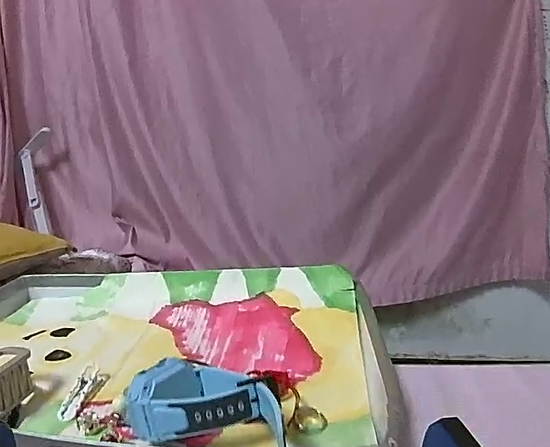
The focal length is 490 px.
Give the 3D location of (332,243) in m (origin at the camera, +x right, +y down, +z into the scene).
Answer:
(0.162, 0.055, 1.368)

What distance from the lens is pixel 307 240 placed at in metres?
1.372

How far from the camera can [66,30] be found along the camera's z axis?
132.2 centimetres

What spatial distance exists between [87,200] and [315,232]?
711 millimetres

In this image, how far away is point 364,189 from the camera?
51.51 inches

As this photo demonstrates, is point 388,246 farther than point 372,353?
Yes

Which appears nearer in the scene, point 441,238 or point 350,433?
point 350,433

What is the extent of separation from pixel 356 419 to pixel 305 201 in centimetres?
108.3

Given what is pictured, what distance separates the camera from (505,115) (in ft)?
3.953

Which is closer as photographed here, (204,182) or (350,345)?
(350,345)

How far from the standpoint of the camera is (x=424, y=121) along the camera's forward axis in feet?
4.075

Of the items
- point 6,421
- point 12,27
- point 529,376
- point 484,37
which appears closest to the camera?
point 6,421

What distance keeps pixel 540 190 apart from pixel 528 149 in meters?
0.120

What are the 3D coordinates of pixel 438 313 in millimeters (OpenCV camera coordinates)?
(502, 260, 1408)

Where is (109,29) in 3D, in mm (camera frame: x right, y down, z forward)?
(-461, -579, 1287)

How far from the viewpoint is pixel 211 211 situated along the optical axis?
140.7cm

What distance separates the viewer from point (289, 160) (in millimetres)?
1317

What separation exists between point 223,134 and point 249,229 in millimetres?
280

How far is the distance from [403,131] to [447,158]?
0.476 ft

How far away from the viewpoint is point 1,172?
55.69 inches

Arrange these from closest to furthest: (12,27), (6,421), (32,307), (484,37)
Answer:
(6,421)
(32,307)
(484,37)
(12,27)

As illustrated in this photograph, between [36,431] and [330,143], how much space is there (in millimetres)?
1122

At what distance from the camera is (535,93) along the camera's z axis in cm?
119.6
